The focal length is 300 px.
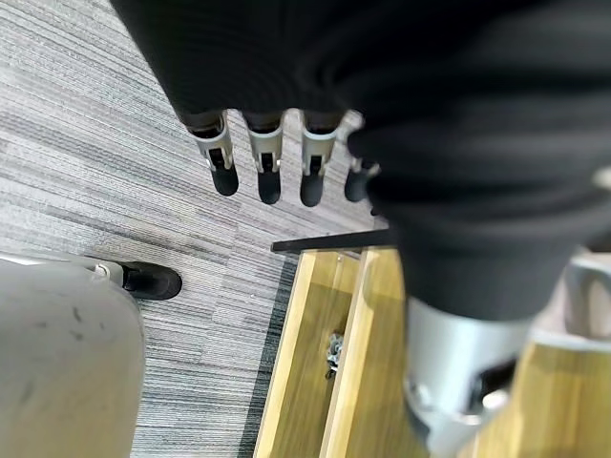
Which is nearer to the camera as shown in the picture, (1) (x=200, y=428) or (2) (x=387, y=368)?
(2) (x=387, y=368)

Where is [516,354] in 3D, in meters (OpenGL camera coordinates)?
(0.045, -0.023, -0.066)

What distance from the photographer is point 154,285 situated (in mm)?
533

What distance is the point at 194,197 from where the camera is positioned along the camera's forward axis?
2.001 ft

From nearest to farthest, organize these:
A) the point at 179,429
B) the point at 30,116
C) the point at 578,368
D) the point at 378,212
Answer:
the point at 378,212, the point at 578,368, the point at 30,116, the point at 179,429

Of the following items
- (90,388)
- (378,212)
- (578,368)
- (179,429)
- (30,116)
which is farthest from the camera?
(179,429)

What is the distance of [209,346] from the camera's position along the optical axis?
0.62 m

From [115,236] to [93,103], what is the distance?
236 mm

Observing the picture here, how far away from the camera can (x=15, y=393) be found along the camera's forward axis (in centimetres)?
9.2

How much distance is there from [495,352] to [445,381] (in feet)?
0.05

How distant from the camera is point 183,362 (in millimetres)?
599

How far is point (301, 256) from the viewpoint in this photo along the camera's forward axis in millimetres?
628

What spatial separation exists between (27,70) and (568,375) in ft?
3.00

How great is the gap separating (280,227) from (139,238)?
286 millimetres

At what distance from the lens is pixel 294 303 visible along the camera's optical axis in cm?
60.9

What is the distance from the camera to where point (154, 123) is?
1.884 feet

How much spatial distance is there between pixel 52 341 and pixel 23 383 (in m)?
0.03

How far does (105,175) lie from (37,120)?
0.410ft

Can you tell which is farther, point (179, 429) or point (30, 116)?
point (179, 429)

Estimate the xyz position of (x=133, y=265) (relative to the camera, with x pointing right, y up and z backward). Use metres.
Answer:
(-0.312, -0.033, -0.523)

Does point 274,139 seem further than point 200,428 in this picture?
No

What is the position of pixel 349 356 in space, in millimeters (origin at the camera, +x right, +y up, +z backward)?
(54, -159, -435)

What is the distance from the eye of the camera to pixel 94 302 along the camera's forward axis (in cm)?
17.3
